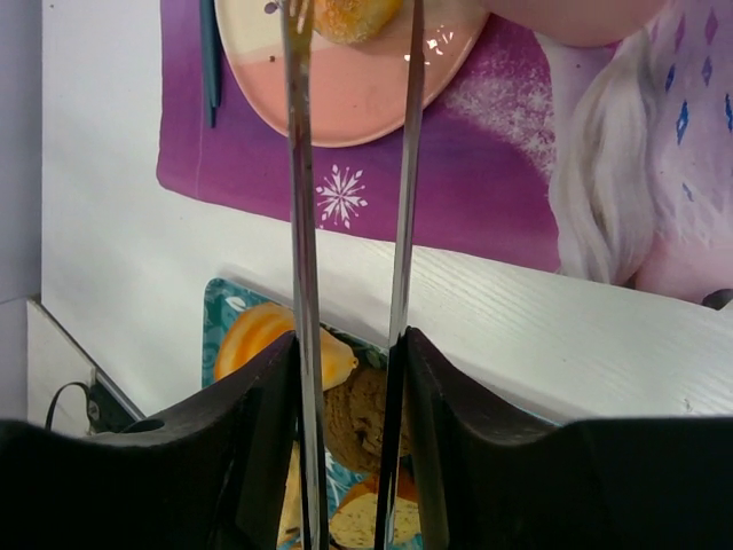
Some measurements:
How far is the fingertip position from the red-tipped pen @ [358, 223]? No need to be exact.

No red-tipped pen in view, so I can't say.

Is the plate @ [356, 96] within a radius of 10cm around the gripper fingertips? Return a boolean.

False

